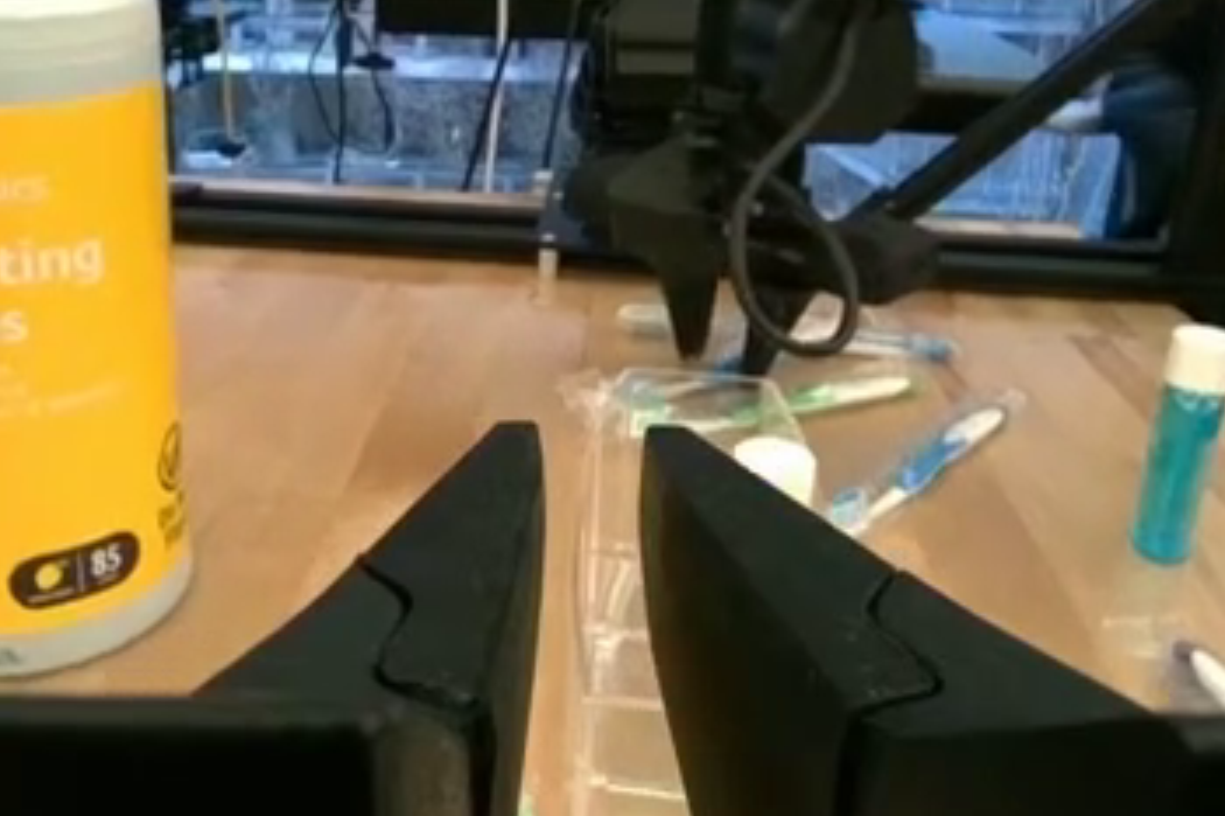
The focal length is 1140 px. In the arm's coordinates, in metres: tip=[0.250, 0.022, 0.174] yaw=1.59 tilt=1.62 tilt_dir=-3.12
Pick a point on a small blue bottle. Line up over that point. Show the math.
Small blue bottle: at (1205, 348)
Spot straight below the gripper: below the image
Gap right in the image ≈ 0.267 m
Gap up in the image ≈ 0.298 m
Image right, in the arm's axes = (cos(yaw), sin(yaw)) = (cos(1.59), sin(1.59)) = (-0.019, 1.000)
Image up, in the arm's axes = (-sin(yaw), cos(yaw)) = (-1.000, -0.019)
Move = gap right × image right + gap up × image up = 0.267 × (-0.019, 1.000) + 0.298 × (-1.000, -0.019) = (-0.303, 0.261) m
New position = tip + move = (0.250, 0.022) + (-0.303, 0.261) = (-0.053, 0.283) m
Length of the move = √((-0.303)² + 0.261²) = 0.400 m
Lined up before moving (within 0.02 m)? 0.400 ≥ 0.02, so no
